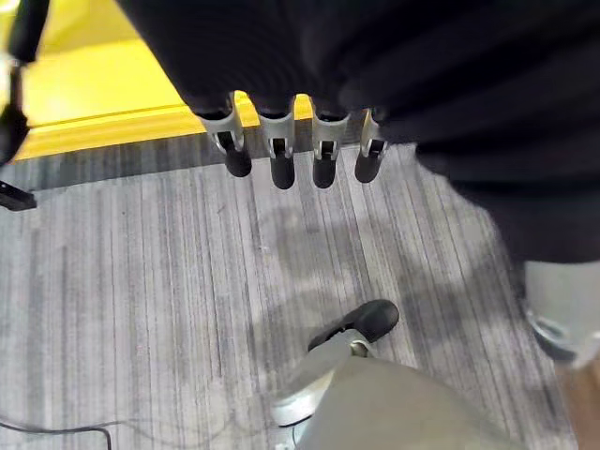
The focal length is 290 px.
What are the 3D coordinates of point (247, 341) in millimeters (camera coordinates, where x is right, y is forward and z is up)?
(-101, 501, -170)

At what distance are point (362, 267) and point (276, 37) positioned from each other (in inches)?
18.99

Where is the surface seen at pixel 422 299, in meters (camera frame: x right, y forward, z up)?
(0.200, 0.510, -0.099)

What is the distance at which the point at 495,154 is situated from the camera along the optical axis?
0.069m

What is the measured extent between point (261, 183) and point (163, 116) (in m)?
0.251

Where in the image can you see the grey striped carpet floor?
(168, 309)

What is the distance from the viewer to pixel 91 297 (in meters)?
0.520

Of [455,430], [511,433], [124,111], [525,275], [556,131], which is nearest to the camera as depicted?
[556,131]

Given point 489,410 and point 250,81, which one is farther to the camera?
point 489,410

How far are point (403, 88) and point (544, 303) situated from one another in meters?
0.100

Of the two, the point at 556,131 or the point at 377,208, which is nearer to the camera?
the point at 556,131

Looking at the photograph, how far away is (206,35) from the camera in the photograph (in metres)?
0.064

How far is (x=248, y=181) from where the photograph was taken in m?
0.567

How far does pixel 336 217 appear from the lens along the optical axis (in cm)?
54.8

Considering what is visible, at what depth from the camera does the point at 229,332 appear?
506 mm

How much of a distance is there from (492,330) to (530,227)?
1.645ft

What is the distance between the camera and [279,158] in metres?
0.167

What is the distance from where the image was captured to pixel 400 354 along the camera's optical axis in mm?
488
